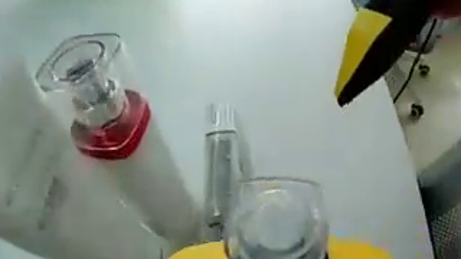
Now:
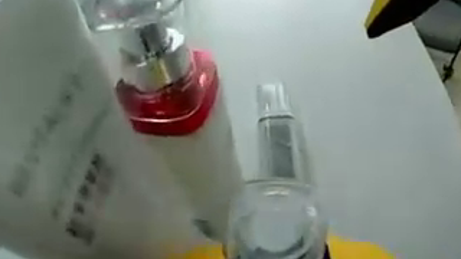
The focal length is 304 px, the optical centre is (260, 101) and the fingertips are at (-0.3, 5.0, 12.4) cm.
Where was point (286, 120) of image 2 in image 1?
[229, 135]
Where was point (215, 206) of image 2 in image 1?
[158, 213]
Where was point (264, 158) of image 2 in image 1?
[209, 169]
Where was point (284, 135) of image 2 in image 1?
[226, 149]
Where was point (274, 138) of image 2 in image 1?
[219, 151]
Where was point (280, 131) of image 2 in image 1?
[223, 145]
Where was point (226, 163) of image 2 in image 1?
[165, 177]
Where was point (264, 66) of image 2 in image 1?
[227, 77]
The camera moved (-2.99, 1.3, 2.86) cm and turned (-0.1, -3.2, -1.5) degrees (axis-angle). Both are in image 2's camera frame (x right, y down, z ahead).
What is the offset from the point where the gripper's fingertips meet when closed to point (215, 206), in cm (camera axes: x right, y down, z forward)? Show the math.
Same point in image 1: (158, 213)
Lens distortion: too large to triangulate
Estimated depth: about 14.5 cm
Right of the camera: about -2.2 cm
Down from the camera: about 5.3 cm
From the fingertips = (right, down, depth) - fingertips = (-2.2, 5.3, 14.5) - (-0.3, 5.0, 12.4) = (-1.9, 0.3, 2.1) cm
If I closed now, would that point be between the fingertips? no
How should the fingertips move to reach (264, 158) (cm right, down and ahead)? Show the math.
Same point in image 1: (209, 169)
Lens distortion: small
Without the rotation = (209, 169) rotated by (0.1, 3.2, 1.5) degrees = (225, 167)
Shift in x = 225 - 264 = -39 px
Pixels from centre = 225 - 260 = -35 px
Depth = (focal length * move right - pixels from centre * move ahead) / shift = (304 * (-2.99) - (-35) * 2.86) / (-39) = (-908.96 - (-100.1)) / (-39) = -808.86 / (-39) = 20.7 cm
Right of the camera = (x - centre x) * depth / focal length = (264 - 260) * 20.7 / 304 = 0.3 cm
Down from the camera = (y - centre y) * depth / focal length = (158 - 101) * 20.7 / 304 = 3.9 cm
From the fingertips = (right, down, depth) - fingertips = (0.3, 3.9, 20.7) - (-0.3, 5.0, 12.4) = (0.6, -1.1, 8.3) cm
If I closed now, would that point be between the fingertips? no
